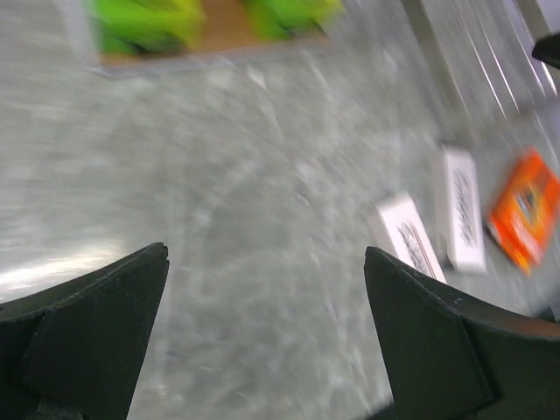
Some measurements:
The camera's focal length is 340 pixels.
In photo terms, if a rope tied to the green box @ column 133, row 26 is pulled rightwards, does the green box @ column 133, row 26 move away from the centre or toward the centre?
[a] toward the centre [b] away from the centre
[a]
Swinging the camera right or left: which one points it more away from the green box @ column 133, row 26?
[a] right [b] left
[a]
